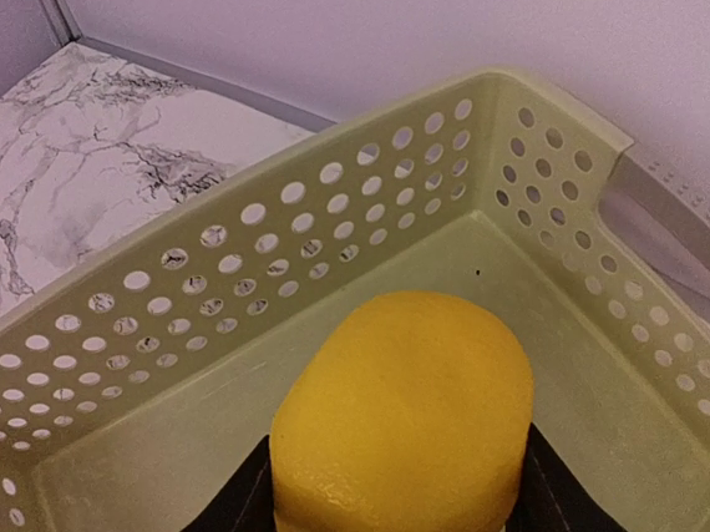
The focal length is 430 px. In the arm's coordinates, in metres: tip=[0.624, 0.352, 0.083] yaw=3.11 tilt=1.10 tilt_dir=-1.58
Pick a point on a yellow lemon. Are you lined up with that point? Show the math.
Yellow lemon: pixel (406, 415)
Where the gripper would land, going straight down: (388, 454)
Gap right in the image: about 0.004 m
Gap up in the image: about 0.003 m
Image right, in the arm's axes = (cos(yaw), sin(yaw)) = (cos(3.11), sin(3.11)) = (-1.000, 0.032)
Image up, in the arm's axes = (-sin(yaw), cos(yaw)) = (-0.032, -1.000)
Move = gap right * image right + gap up * image up = 0.004 * (-1.000, 0.032) + 0.003 * (-0.032, -1.000) = (-0.004, -0.003) m
Goal = tip + move = (0.624, 0.352) + (-0.004, -0.003) = (0.620, 0.349) m
Length of the move = sqrt((-0.004)^2 + (-0.003)^2) = 0.005 m
Lined up (within 0.02 m)? 0.005 < 0.02, so yes
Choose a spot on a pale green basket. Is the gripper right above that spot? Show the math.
Pale green basket: pixel (593, 378)
Where the gripper would land, going straight down: (388, 454)
Gap right in the image: about 0.086 m
Gap up in the image: about 0.033 m
Image right, in the arm's axes = (cos(yaw), sin(yaw)) = (cos(3.11), sin(3.11)) = (-1.000, 0.032)
Image up, in the arm's axes = (-sin(yaw), cos(yaw)) = (-0.032, -1.000)
Move = gap right * image right + gap up * image up = 0.086 * (-1.000, 0.032) + 0.033 * (-0.032, -1.000) = (-0.087, -0.030) m
Goal = tip + move = (0.624, 0.352) + (-0.087, -0.030) = (0.537, 0.322) m
Length of the move = sqrt((-0.087)^2 + (-0.030)^2) = 0.092 m
Lined up (within 0.02 m)? 0.092 >= 0.02, so no
